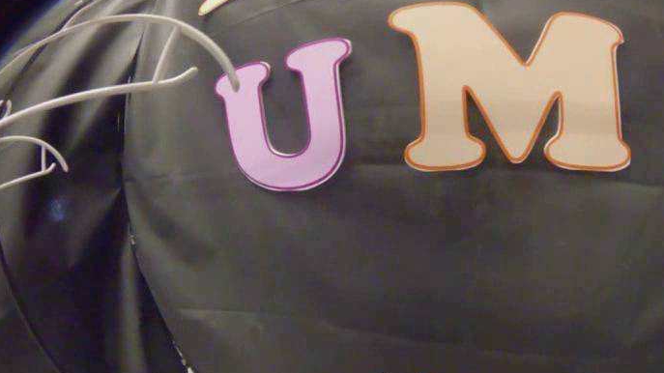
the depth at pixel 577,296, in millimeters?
372 millimeters
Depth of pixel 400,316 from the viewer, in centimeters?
50.3 centimeters
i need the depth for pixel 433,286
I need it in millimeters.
476 millimeters
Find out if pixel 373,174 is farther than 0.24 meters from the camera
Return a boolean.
true
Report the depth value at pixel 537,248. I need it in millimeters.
401 millimeters
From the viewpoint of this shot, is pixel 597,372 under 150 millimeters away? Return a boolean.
false
